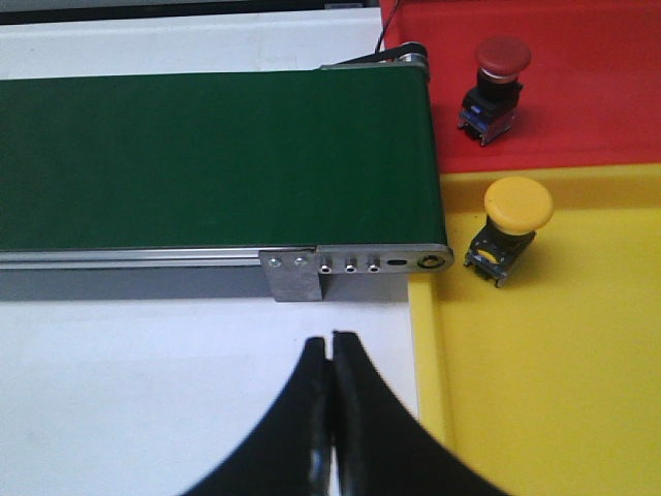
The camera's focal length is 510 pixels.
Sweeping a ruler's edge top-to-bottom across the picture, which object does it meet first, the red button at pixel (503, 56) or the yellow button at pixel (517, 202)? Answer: the red button
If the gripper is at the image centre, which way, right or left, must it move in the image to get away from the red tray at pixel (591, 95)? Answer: left
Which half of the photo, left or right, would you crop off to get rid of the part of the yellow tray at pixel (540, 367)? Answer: right
